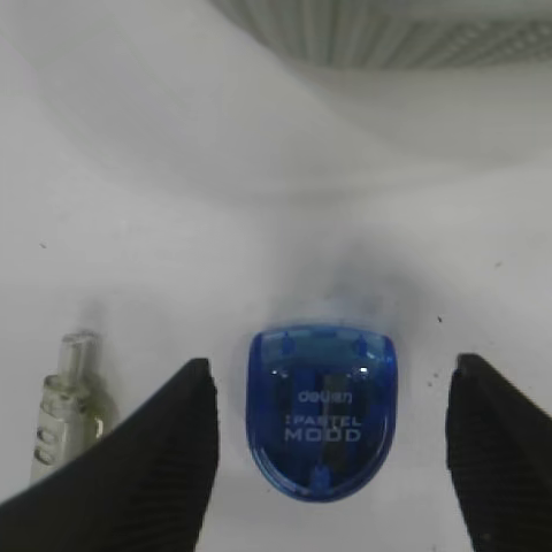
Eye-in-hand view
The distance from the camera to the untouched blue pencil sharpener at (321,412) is 5.3 inches.
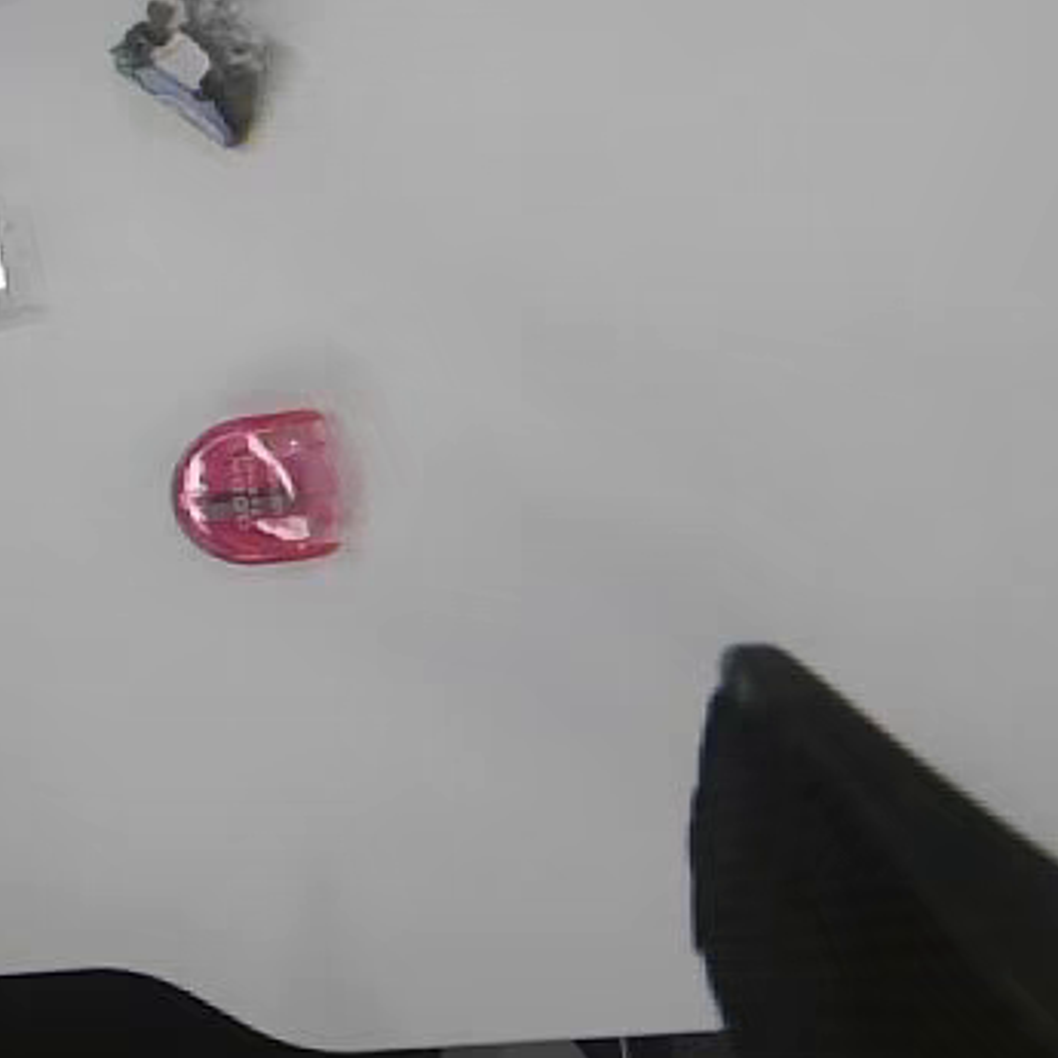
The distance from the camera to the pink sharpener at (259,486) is 14.4 inches.
